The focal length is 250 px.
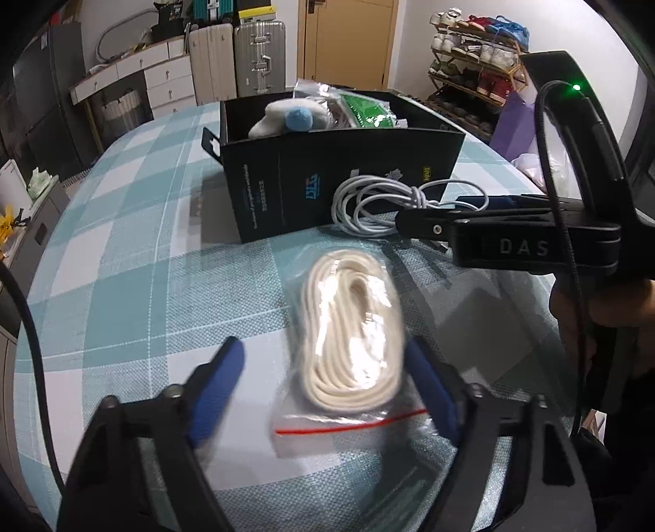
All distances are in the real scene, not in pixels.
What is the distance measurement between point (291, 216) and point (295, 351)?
0.285 feet

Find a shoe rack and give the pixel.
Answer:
(475, 53)

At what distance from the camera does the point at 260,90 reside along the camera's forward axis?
1.376m

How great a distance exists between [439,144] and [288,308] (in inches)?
6.11

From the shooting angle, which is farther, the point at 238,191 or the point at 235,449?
the point at 238,191

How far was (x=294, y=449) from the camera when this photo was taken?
0.306 ft

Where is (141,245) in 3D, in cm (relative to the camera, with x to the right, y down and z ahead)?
(-14.7, -2.1, 16.1)

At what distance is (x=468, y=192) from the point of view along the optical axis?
0.231 meters

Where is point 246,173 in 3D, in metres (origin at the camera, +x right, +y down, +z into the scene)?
(-0.044, -0.054, 0.126)

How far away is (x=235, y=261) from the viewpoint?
0.156m

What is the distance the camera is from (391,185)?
0.501 ft

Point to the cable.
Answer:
(377, 205)

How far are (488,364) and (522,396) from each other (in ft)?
0.116

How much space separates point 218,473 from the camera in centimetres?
8.1

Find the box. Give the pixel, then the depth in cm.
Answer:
(328,172), 14.5 cm

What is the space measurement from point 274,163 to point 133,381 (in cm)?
14.8

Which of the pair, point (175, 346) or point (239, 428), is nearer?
point (239, 428)

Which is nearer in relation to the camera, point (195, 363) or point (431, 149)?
point (195, 363)

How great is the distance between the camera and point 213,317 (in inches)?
5.18

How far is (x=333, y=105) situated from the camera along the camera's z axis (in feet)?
0.584
